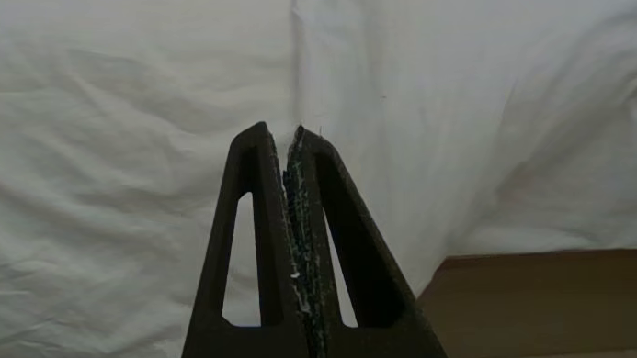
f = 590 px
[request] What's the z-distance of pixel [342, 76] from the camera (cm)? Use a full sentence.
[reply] The z-distance from the camera to pixel [342, 76] is 50.5 centimetres.
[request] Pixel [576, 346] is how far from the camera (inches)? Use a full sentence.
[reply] The camera is separated from pixel [576, 346] by 38.4 inches.
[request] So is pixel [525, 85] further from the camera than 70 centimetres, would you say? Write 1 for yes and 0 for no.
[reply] 0
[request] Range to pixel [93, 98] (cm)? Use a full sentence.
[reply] In this image, the depth of pixel [93, 98] is roughly 49.7 centimetres.
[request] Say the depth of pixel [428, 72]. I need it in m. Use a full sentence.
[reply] Measured from the camera, pixel [428, 72] is 0.496 metres away.
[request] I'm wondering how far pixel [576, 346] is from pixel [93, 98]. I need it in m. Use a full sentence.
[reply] The actual distance between pixel [93, 98] and pixel [576, 346] is close to 0.827 metres.
